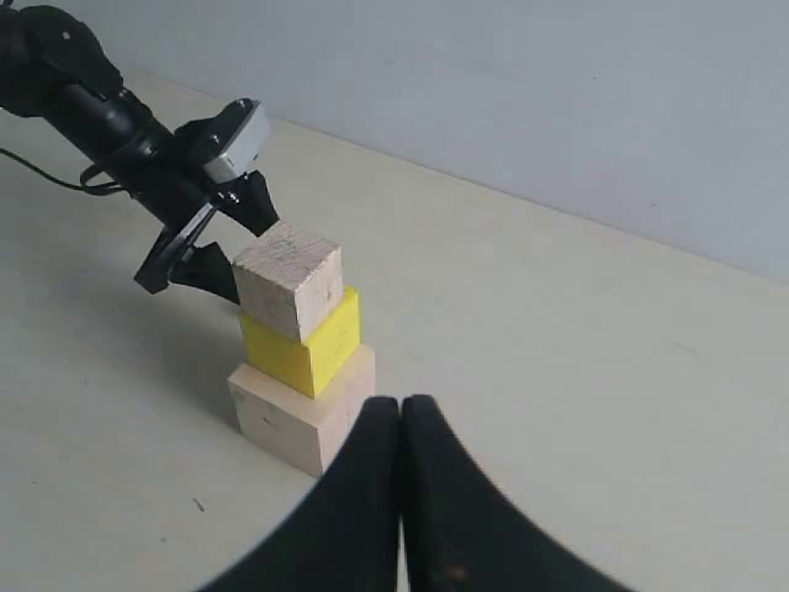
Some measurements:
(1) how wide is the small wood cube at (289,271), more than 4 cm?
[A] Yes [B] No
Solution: [A] Yes
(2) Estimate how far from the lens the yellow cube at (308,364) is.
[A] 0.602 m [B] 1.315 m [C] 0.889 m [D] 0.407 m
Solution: [D] 0.407 m
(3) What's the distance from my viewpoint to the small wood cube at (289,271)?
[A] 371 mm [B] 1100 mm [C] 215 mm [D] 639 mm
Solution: [A] 371 mm
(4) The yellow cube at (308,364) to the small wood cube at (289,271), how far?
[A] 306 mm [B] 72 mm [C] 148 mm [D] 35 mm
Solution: [B] 72 mm
